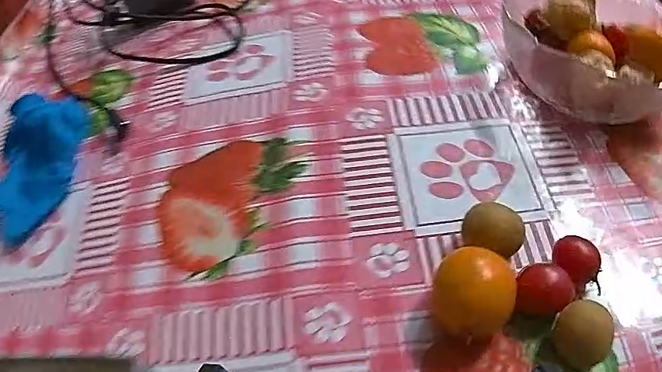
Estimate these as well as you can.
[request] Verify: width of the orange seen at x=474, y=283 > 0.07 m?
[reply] no
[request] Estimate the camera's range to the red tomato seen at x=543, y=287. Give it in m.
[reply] It's 0.186 m away.
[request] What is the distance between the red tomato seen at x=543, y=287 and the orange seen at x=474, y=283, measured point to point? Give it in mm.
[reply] I'd say 33 mm.
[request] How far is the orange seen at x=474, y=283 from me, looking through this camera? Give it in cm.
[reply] The orange seen at x=474, y=283 sits about 17.6 cm away.
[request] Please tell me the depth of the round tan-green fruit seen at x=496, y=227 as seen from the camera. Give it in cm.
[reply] 20.0 cm.
